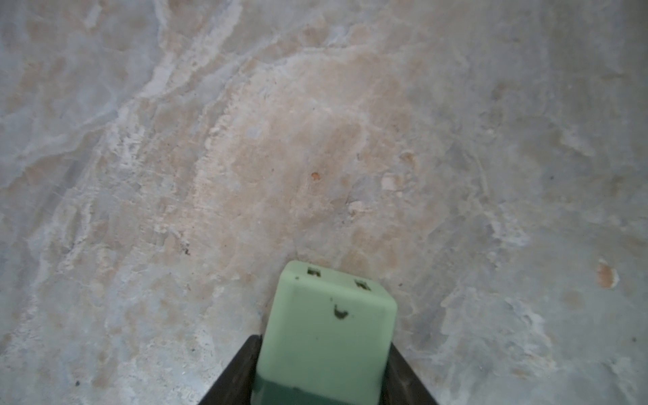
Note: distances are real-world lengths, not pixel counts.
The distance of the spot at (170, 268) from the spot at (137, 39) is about 9.5 cm.
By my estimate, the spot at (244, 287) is 10.0 cm from the camera.
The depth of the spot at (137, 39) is 10.0 cm.
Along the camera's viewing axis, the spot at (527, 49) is 9.1 cm out.
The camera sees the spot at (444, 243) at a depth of 9.5 cm.
